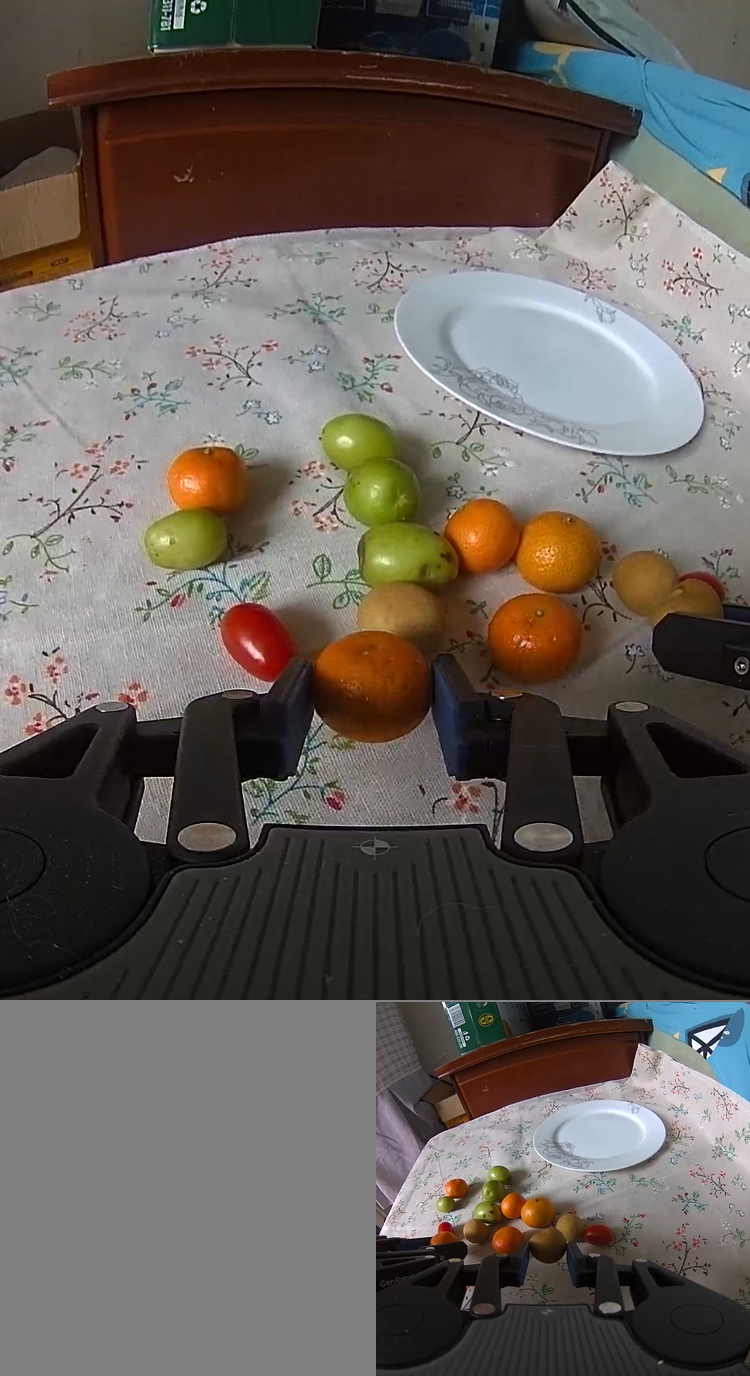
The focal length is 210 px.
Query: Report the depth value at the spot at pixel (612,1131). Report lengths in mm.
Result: 325 mm
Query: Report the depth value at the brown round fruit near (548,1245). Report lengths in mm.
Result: 135 mm
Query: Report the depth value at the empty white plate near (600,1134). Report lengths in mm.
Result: 325 mm
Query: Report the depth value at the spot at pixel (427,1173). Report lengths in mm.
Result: 366 mm
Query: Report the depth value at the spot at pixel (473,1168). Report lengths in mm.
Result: 340 mm
